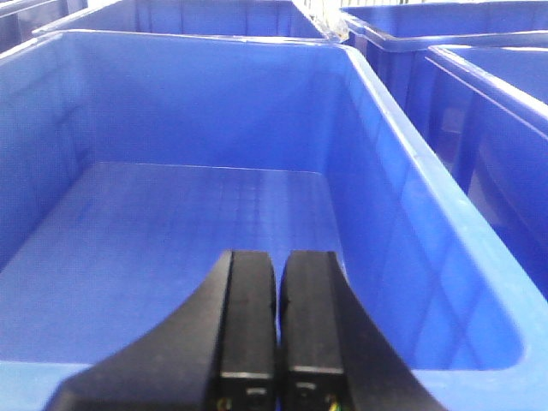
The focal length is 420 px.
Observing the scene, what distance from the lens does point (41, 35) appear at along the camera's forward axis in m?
0.432

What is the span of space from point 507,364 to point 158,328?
0.117 meters

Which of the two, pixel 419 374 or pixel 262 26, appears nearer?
pixel 419 374

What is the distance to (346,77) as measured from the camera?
1.443 feet

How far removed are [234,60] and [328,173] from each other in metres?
0.170

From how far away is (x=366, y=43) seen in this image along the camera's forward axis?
0.621 m

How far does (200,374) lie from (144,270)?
32.1 cm

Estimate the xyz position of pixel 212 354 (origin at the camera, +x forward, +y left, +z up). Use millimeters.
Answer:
(72, 9, -28)

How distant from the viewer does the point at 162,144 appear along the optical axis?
0.515 m

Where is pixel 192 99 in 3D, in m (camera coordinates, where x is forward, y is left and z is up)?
(0.491, 0.083, 0.101)

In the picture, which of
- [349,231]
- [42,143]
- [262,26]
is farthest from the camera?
[262,26]

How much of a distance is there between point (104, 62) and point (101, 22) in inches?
11.48

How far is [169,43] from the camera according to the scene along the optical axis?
46.2 cm

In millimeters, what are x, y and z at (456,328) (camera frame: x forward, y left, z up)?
(175, -79, -59)

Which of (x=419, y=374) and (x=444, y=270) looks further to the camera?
(x=444, y=270)

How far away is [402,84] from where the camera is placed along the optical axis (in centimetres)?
56.9

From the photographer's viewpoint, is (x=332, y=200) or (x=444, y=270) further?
(x=332, y=200)

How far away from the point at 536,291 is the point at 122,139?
46.0 cm

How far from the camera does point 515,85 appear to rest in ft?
1.767

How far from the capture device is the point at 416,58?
551mm

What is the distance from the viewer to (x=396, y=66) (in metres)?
0.563

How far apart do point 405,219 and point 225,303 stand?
17.2cm

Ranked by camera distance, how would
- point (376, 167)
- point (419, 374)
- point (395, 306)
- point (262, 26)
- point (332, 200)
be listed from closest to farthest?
1. point (419, 374)
2. point (395, 306)
3. point (376, 167)
4. point (332, 200)
5. point (262, 26)
